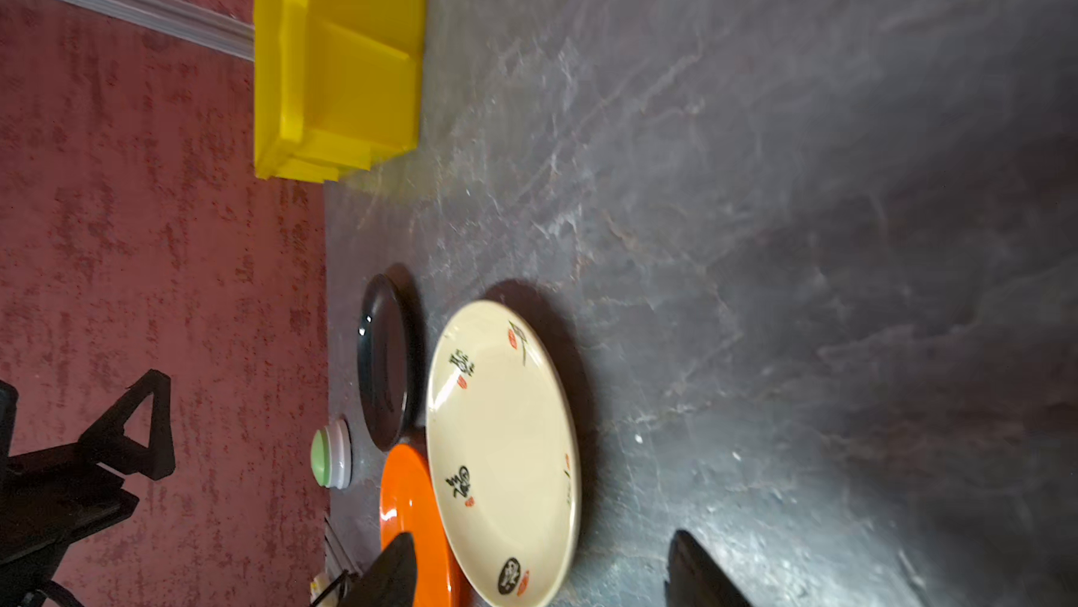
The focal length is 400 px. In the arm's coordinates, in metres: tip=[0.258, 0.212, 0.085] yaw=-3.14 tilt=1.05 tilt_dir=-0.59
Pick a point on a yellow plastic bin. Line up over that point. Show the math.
Yellow plastic bin: pixel (337, 29)
Spot straight below the gripper: (708, 492)
Gap right in the image ~ -0.225 m
Gap up in the image ~ 0.252 m
Image right, in the arm's axes = (cos(yaw), sin(yaw)) = (cos(-3.14), sin(-3.14)) = (-1.000, -0.002)
Image up, in the arm's axes = (-sin(yaw), cos(yaw)) = (0.002, -1.000)
Move = gap right * image right + gap up * image up = -0.225 * (-1.000, -0.002) + 0.252 * (0.002, -1.000) = (0.226, -0.252) m
Target = tip + move = (0.258, 0.212) + (0.226, -0.252) = (0.484, -0.040) m
Distance to move = sqrt(0.226**2 + (-0.252)**2) = 0.338 m
Lined up before moving (within 0.02 m)? 0.338 >= 0.02, so no
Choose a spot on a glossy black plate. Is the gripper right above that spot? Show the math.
Glossy black plate: pixel (385, 324)
Spot straight below the gripper: (708, 492)
Gap right in the image ~ -0.317 m
Gap up in the image ~ 0.065 m
Image right, in the arm's axes = (cos(yaw), sin(yaw)) = (cos(-3.14), sin(-3.14)) = (-1.000, -0.002)
Image up, in the arm's axes = (-sin(yaw), cos(yaw)) = (0.002, -1.000)
Move = gap right * image right + gap up * image up = -0.317 * (-1.000, -0.002) + 0.065 * (0.002, -1.000) = (0.317, -0.064) m
Target = tip + move = (0.258, 0.212) + (0.317, -0.064) = (0.575, 0.148) m
Distance to move = sqrt(0.317**2 + (-0.064)**2) = 0.323 m
Lined up (within 0.02 m)? 0.323 >= 0.02, so no
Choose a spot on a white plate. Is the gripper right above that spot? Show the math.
White plate: pixel (501, 434)
Spot straight below the gripper: (708, 492)
Gap right in the image ~ -0.130 m
Gap up in the image ~ -0.003 m
Image right, in the arm's axes = (cos(yaw), sin(yaw)) = (cos(-3.14), sin(-3.14)) = (-1.000, -0.002)
Image up, in the arm's axes = (-sin(yaw), cos(yaw)) = (0.002, -1.000)
Move = gap right * image right + gap up * image up = -0.130 * (-1.000, -0.002) + (-0.003) * (0.002, -1.000) = (0.130, 0.003) m
Target = tip + move = (0.258, 0.212) + (0.130, 0.003) = (0.388, 0.215) m
Distance to move = sqrt(0.130**2 + 0.003**2) = 0.130 m
Lined up (within 0.02 m)? 0.130 >= 0.02, so no
